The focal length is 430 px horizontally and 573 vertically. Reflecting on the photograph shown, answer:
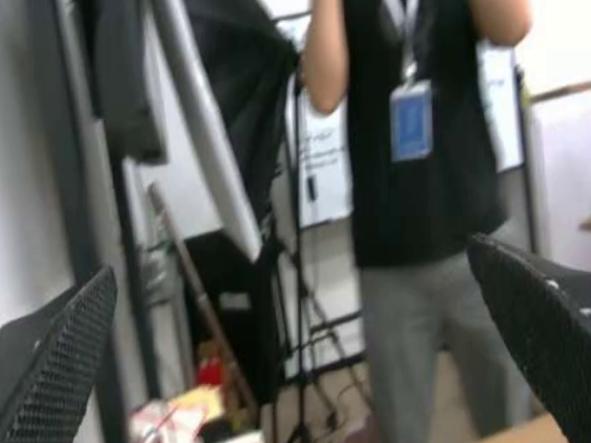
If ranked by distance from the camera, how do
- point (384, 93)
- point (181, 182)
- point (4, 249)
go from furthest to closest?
point (181, 182), point (384, 93), point (4, 249)

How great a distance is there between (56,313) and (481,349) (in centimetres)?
96.1

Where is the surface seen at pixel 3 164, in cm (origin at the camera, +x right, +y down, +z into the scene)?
(-39.8, -5.8, 53.9)

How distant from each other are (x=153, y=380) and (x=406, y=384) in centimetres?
64.4

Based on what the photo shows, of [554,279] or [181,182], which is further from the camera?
[181,182]

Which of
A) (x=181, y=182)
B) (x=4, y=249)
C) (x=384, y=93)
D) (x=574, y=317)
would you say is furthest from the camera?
(x=181, y=182)

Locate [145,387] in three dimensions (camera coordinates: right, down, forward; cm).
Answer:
(-40.0, 33.3, 109.0)

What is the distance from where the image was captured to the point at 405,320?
0.956 m

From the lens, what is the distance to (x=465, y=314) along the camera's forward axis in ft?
3.032

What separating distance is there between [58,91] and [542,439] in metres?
0.686

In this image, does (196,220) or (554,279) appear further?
(196,220)

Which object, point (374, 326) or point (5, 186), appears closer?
point (5, 186)

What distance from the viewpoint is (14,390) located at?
0.072 m

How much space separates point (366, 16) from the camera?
2.956 feet

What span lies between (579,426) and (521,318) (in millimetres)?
21

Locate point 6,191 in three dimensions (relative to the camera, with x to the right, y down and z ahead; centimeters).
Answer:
(-39.1, -3.0, 53.6)

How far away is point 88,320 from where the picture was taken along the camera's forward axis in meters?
0.099

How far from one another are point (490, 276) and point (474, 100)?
2.846 feet

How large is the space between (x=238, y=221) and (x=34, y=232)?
0.480 meters

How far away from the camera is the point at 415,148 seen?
0.899m

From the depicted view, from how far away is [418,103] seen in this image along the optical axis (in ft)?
2.906

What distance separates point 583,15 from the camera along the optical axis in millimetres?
2953

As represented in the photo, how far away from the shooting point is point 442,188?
0.896 metres
